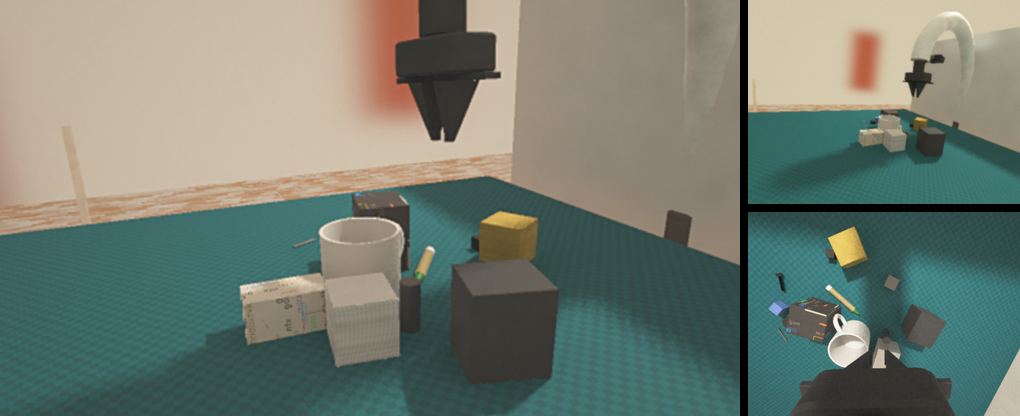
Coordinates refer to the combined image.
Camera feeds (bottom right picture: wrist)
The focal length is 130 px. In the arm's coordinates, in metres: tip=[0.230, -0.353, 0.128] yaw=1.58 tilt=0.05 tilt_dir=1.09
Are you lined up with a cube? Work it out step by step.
Cube: pixel (891, 282)
Going straight down, the gripper lands at: (878, 314)
Error right in the image ~ 0.035 m
Error up in the image ~ 0.083 m
Image right, in the arm's axes = (cos(yaw), sin(yaw)) = (cos(1.58), sin(1.58)) = (-0.009, 1.000)
Image up, in the arm's axes = (-sin(yaw), cos(yaw)) = (-1.000, -0.009)
Move = error right * image right + error up * image up = 0.035 * (-0.009, 1.000) + 0.083 * (-1.000, -0.009) = (-0.083, 0.034) m
Goal = tip + move = (0.230, -0.353) + (-0.083, 0.034) = (0.147, -0.319) m
Length of the move = sqrt((-0.083)**2 + 0.034**2) = 0.090 m
Lined up (within 0.02 m)? 0.090 >= 0.02, so no
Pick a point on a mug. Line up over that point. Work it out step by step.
Mug: pixel (848, 343)
Going straight down, the gripper lands at: (878, 314)
Error right in the image ~ -0.089 m
Error up in the image ~ -0.082 m
Image right, in the arm's axes = (cos(yaw), sin(yaw)) = (cos(1.58), sin(1.58)) = (-0.009, 1.000)
Image up, in the arm's axes = (-sin(yaw), cos(yaw)) = (-1.000, -0.009)
Move = error right * image right + error up * image up = -0.089 * (-0.009, 1.000) + (-0.082) * (-1.000, -0.009) = (0.083, -0.088) m
Goal = tip + move = (0.230, -0.353) + (0.083, -0.088) = (0.313, -0.441) m
Length of the move = sqrt(0.083**2 + (-0.088)**2) = 0.121 m
Lined up to begin with (within 0.02 m)? 0.121 >= 0.02, so no
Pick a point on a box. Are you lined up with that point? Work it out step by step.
Box: pixel (921, 326)
Going straight down, the gripper lands at: (878, 314)
Error right in the image ~ 0.093 m
Error up in the image ~ -0.007 m
Image right, in the arm's axes = (cos(yaw), sin(yaw)) = (cos(1.58), sin(1.58)) = (-0.009, 1.000)
Image up, in the arm's axes = (-sin(yaw), cos(yaw)) = (-1.000, -0.009)
Move = error right * image right + error up * image up = 0.093 * (-0.009, 1.000) + (-0.007) * (-1.000, -0.009) = (0.006, 0.093) m
Goal = tip + move = (0.230, -0.353) + (0.006, 0.093) = (0.236, -0.260) m
Length of the move = sqrt(0.006**2 + 0.093**2) = 0.093 m
Lined up (within 0.02 m)? 0.093 >= 0.02, so no
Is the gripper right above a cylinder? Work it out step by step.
Cylinder: pixel (886, 336)
Going straight down, the gripper lands at: (878, 314)
Error right in the image ~ 0.018 m
Error up in the image ~ -0.042 m
Image right, in the arm's axes = (cos(yaw), sin(yaw)) = (cos(1.58), sin(1.58)) = (-0.009, 1.000)
Image up, in the arm's axes = (-sin(yaw), cos(yaw)) = (-1.000, -0.009)
Move = error right * image right + error up * image up = 0.018 * (-0.009, 1.000) + (-0.042) * (-1.000, -0.009) = (0.042, 0.018) m
Goal = tip + move = (0.230, -0.353) + (0.042, 0.018) = (0.272, -0.335) m
Length of the move = sqrt(0.042**2 + 0.018**2) = 0.046 m
Lined up (within 0.02 m)? 0.046 >= 0.02, so no
